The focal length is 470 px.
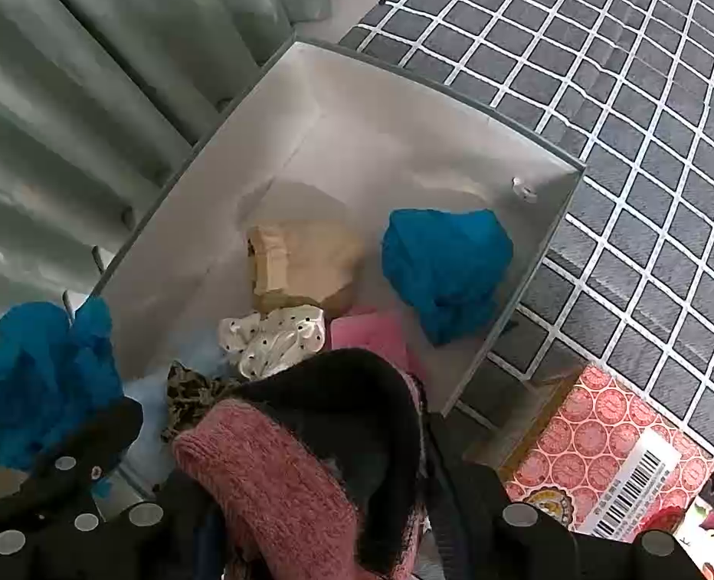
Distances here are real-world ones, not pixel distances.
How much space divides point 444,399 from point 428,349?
3.5 cm

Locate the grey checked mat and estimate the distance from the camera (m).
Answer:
[635, 86], 0.339 m

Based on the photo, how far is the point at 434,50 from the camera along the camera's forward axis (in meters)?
0.371

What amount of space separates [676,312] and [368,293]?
234 mm

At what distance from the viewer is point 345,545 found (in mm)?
81

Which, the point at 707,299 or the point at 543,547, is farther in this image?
the point at 707,299

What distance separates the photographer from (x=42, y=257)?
2.583 feet

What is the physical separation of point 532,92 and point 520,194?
0.120 meters

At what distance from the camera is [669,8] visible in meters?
0.352

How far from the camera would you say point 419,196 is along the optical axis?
33.9cm

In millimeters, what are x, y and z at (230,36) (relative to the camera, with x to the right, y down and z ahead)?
(-253, -521, 840)

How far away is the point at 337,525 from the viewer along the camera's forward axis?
0.081m

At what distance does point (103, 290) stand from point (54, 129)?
602mm

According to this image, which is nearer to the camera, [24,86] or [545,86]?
[545,86]

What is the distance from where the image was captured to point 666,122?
329mm

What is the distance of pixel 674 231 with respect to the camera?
308 millimetres

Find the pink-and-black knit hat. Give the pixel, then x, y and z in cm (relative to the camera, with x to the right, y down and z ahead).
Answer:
(313,516), at (-0.8, 4.2, 8.0)

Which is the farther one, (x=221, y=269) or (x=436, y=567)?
(x=221, y=269)

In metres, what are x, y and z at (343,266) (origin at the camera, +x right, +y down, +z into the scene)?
(-0.008, -0.015, 0.300)
